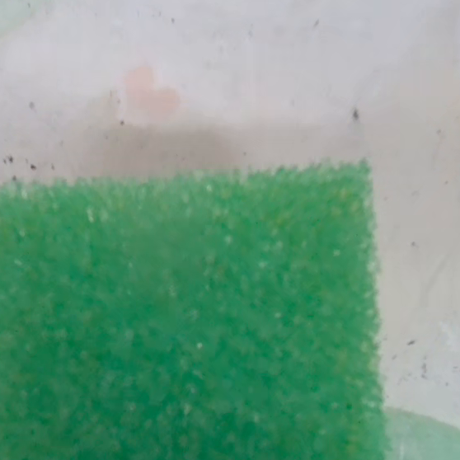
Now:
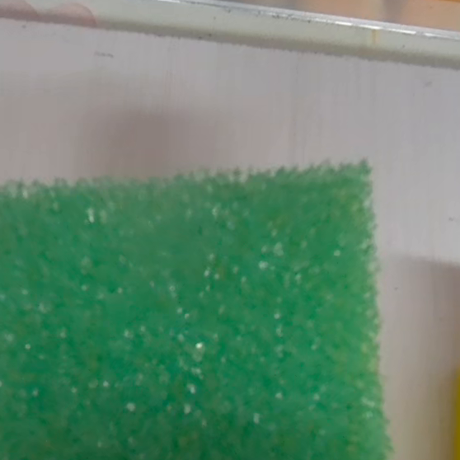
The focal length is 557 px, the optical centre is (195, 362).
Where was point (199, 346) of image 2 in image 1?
moved
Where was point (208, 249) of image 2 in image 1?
moved
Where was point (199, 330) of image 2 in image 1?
moved
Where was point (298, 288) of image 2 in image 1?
moved
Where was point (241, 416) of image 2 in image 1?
moved
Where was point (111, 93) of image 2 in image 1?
out of view
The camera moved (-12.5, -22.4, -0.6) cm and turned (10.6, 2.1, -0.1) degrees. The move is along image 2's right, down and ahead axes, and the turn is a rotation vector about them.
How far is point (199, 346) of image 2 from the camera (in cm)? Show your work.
In image 1: it moved, so can't triangulate
Depth ≈ 8.4 cm
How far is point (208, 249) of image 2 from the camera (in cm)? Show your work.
In image 1: it moved, so can't triangulate
Depth ≈ 8.6 cm
